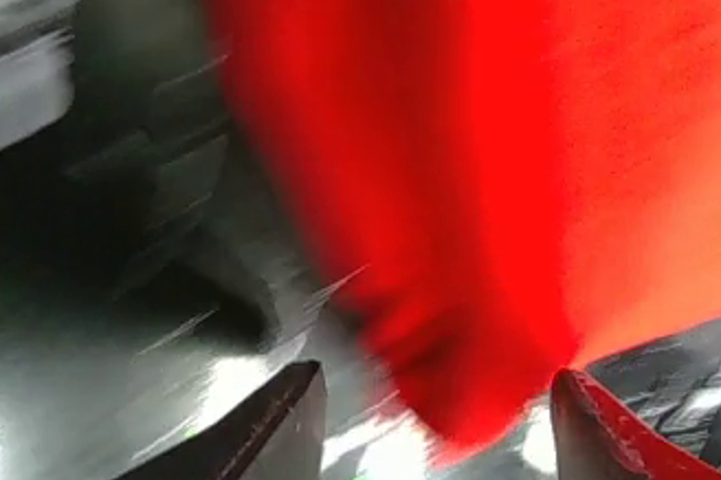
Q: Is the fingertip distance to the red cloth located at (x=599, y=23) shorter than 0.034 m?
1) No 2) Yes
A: 1)
